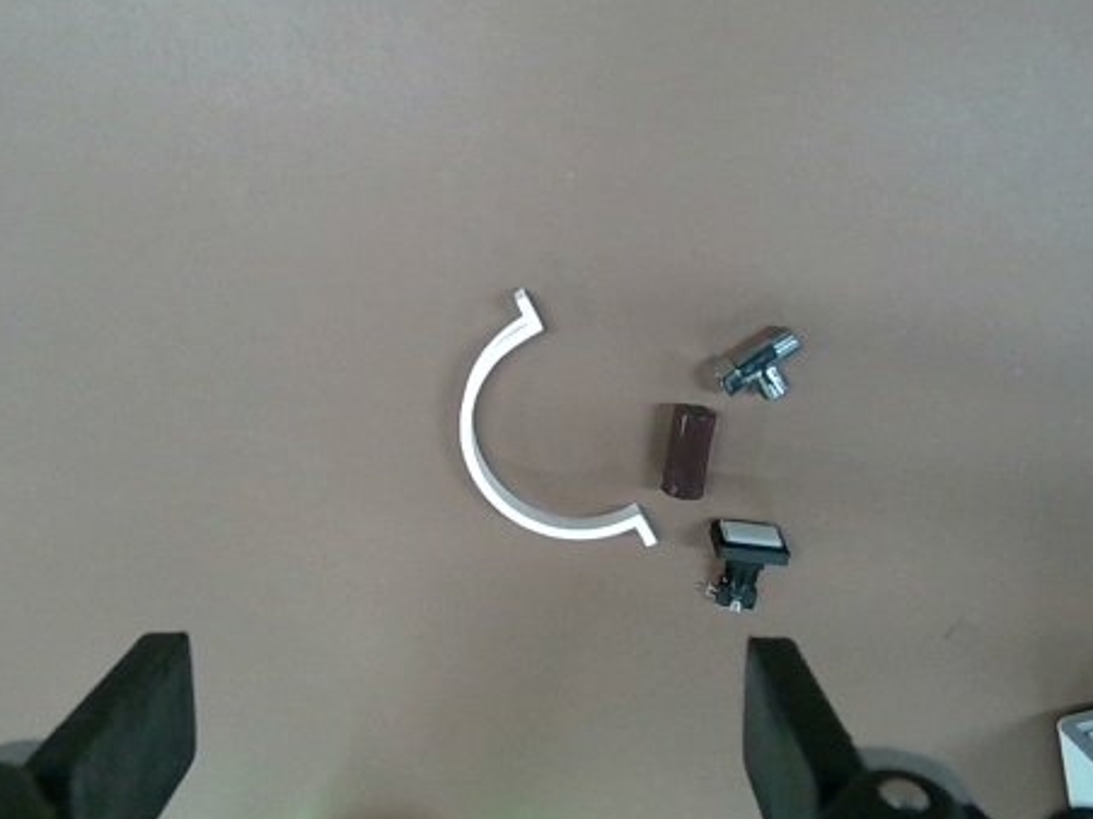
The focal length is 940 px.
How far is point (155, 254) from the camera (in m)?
0.630
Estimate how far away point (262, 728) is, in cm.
70.5
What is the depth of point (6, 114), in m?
0.610
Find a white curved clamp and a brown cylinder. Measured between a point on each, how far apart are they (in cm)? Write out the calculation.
White curved clamp: at (629, 518), depth ≈ 65.3 cm
Brown cylinder: at (690, 445), depth ≈ 63.6 cm
Difference across the image ≈ 6.5 cm
Depth difference = 65.3 - 63.6 = 1.7 cm
Total distance = √(difference across the image² + depth difference²) = √(6.5² + 1.7²) = 6.7 cm
